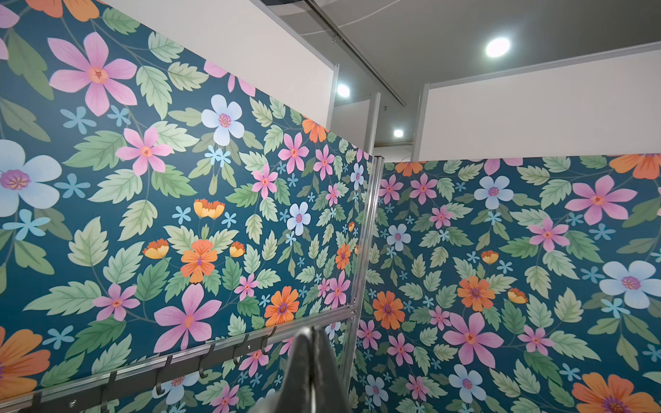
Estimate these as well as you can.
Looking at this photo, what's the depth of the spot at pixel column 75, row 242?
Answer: Roughly 32.8 cm
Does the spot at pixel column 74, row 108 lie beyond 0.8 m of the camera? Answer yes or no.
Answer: No
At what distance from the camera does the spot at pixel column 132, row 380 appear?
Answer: Roughly 37.7 cm
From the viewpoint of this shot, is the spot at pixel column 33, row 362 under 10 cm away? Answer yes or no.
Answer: No
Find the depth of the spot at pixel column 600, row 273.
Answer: Roughly 55.4 cm
